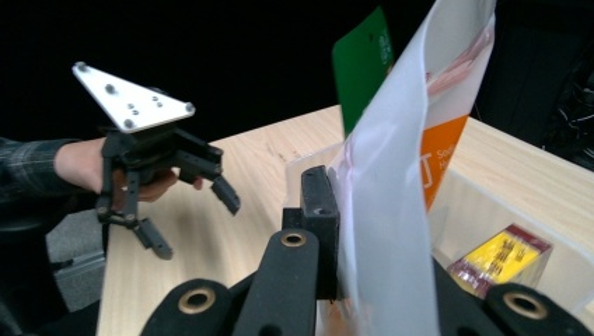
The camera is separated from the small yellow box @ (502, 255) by 16.9 centimeters.
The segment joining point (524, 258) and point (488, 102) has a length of 137.2 centimeters.
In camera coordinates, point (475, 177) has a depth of 41.0 centimeters.
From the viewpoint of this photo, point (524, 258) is 16.7 centimeters away.
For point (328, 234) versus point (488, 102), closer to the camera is point (328, 234).
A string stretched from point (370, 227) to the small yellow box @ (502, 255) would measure 14.9 centimeters.
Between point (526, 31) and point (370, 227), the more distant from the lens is point (526, 31).
